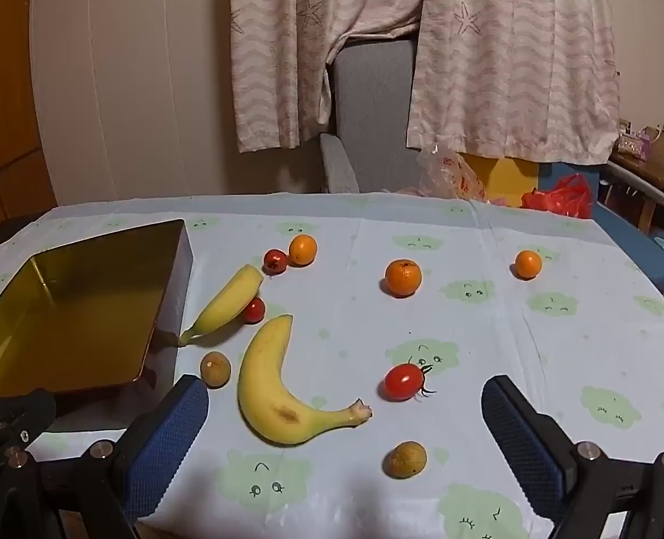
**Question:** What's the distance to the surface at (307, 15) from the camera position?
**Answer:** 90.8 cm.

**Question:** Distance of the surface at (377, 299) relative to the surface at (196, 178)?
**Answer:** 129.9 cm.

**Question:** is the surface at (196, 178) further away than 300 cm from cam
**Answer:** No.

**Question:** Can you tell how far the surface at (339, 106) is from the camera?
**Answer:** 104.4 cm.

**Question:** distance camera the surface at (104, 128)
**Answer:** 122.2 cm.

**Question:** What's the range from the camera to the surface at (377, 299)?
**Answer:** 36.6 cm.

